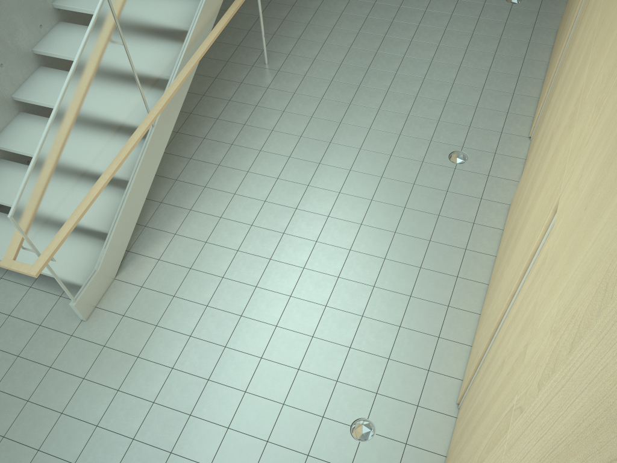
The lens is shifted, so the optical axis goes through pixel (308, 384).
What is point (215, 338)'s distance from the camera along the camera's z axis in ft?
13.9

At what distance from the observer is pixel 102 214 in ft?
13.9

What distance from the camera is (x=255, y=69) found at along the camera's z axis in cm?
588

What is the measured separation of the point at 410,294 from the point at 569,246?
280cm

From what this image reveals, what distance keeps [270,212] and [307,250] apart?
0.60 m

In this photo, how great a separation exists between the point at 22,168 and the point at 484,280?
4.37 m

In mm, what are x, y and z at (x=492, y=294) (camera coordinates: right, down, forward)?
(1327, -651, 3690)

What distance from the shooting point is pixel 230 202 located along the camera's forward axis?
4943 millimetres

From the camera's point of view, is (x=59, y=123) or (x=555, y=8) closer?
(x=59, y=123)

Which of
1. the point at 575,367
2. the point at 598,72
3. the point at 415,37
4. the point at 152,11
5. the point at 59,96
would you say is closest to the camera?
the point at 575,367

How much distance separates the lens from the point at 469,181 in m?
4.91

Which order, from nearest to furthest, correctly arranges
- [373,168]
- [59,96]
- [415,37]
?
[59,96] → [373,168] → [415,37]

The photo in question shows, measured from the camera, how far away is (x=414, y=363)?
13.3 ft

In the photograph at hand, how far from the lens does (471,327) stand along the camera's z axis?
4164 mm

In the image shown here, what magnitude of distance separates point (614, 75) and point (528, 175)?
2.24m

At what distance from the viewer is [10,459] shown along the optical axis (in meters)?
3.85

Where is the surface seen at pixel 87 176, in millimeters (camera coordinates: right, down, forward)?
(-1700, -1595, 3931)

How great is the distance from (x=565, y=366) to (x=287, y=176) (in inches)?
175

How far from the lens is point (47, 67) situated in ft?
16.4

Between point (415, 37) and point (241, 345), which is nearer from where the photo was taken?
point (241, 345)

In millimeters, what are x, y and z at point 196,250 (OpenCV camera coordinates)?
(-1029, -1229, 4686)

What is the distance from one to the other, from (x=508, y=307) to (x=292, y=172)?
3.16 m

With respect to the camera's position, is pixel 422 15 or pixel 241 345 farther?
pixel 422 15
